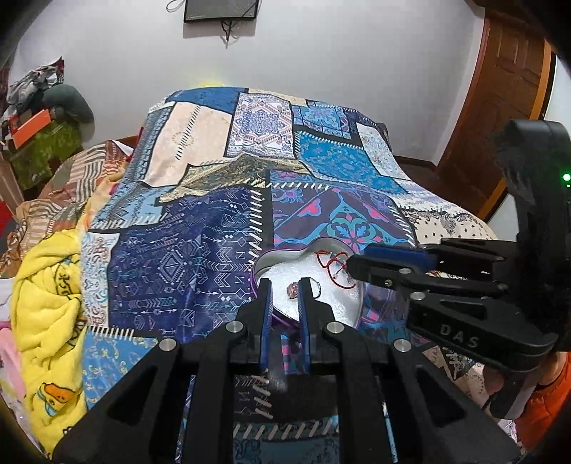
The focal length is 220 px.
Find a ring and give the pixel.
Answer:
(293, 289)

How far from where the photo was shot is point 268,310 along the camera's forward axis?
0.286 ft

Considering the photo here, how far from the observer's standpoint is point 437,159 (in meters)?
1.732

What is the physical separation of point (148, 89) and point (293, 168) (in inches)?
48.86

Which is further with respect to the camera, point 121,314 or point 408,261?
point 121,314

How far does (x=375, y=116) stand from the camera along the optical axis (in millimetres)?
1381

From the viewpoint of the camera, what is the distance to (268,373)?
13.9 cm

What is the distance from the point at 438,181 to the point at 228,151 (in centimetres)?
204.2

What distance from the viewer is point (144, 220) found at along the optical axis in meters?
0.242

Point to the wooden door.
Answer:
[499,117]

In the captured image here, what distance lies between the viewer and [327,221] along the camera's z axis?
0.250m

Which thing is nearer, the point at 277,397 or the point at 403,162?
the point at 277,397

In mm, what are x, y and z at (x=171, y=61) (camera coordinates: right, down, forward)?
(-650, -950, 835)

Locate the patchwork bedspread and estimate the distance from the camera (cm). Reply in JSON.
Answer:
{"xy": [186, 257], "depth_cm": 18.9}

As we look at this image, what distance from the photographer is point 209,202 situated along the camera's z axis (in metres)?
0.236

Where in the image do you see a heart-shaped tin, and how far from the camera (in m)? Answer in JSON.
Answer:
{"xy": [262, 262], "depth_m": 0.178}

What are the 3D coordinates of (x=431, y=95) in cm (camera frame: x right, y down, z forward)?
(119.7, -110.8, 126.0)

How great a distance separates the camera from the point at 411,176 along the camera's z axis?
1.636 metres

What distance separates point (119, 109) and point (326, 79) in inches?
52.48

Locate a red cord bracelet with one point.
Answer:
(333, 266)

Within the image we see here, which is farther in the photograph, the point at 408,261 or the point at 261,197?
the point at 261,197

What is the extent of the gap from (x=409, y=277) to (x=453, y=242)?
0.074 metres
